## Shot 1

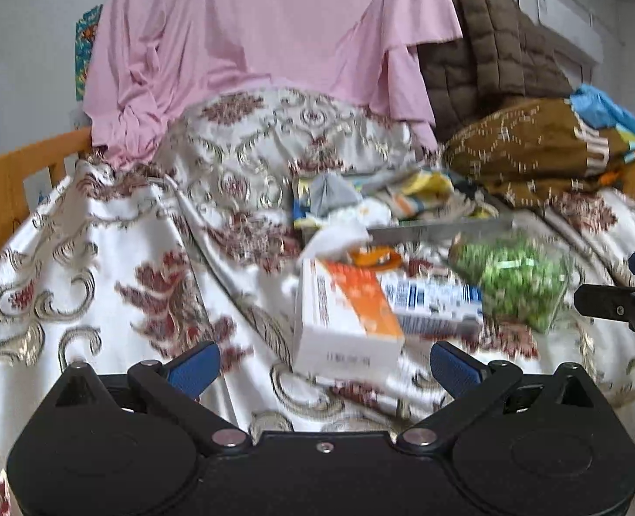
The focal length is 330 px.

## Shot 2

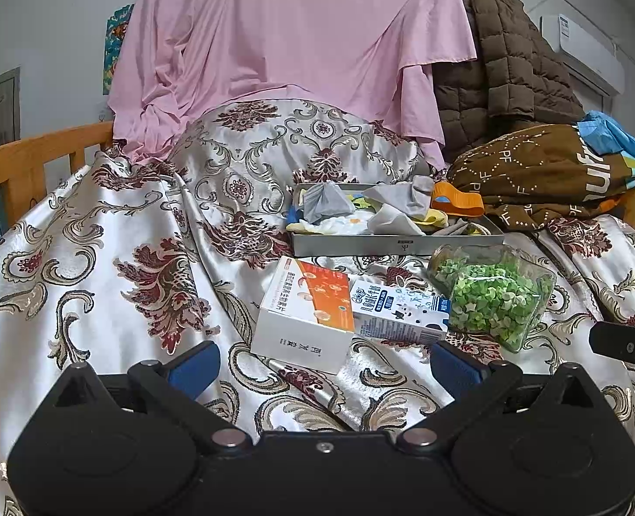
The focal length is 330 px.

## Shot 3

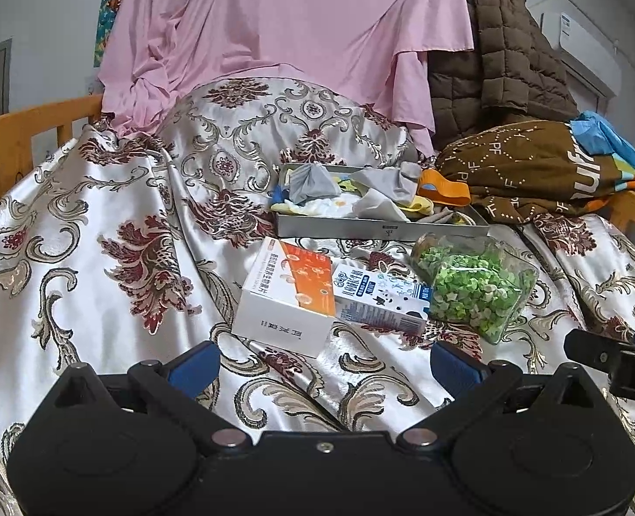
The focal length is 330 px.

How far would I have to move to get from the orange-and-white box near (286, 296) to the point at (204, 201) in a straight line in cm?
30.4 cm.
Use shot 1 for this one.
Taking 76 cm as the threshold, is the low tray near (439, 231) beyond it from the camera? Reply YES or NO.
NO.
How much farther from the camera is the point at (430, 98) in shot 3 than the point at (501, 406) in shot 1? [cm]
73.9 cm.
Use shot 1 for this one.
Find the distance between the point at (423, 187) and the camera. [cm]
46.6 cm.
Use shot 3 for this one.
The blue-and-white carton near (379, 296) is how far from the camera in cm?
32.2 cm.
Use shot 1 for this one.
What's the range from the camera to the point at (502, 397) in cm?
7.0 cm.
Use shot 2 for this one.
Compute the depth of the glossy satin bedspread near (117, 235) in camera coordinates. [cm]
29.6 cm.
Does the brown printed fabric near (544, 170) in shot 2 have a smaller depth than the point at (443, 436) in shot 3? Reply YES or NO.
NO.
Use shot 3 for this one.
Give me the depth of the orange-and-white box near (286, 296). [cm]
24.5 cm.
